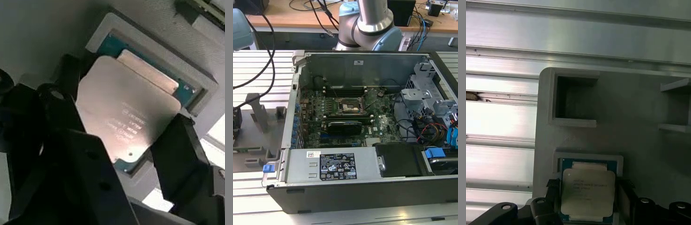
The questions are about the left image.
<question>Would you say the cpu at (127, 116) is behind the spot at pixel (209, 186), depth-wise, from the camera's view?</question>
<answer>yes</answer>
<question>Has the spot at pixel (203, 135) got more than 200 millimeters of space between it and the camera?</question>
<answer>no</answer>
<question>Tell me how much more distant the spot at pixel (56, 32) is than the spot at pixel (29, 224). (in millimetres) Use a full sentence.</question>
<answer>Measured from the camera, the spot at pixel (56, 32) sits behind the spot at pixel (29, 224) by 76 millimeters.</answer>
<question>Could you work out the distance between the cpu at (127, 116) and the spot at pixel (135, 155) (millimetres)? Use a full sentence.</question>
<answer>In the real scene, the cpu at (127, 116) and the spot at pixel (135, 155) are separated by 21 millimeters, point to point.</answer>
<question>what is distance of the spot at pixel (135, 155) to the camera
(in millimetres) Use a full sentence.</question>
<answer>Relative to the camera, the spot at pixel (135, 155) sits at a depth of 157 millimeters.</answer>
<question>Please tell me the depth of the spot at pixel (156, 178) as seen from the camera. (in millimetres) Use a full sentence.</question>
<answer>Seen from the camera, the spot at pixel (156, 178) lies at a depth of 183 millimeters.</answer>
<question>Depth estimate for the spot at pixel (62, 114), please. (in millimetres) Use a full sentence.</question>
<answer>The distance between the lens and the spot at pixel (62, 114) is 102 millimeters.</answer>
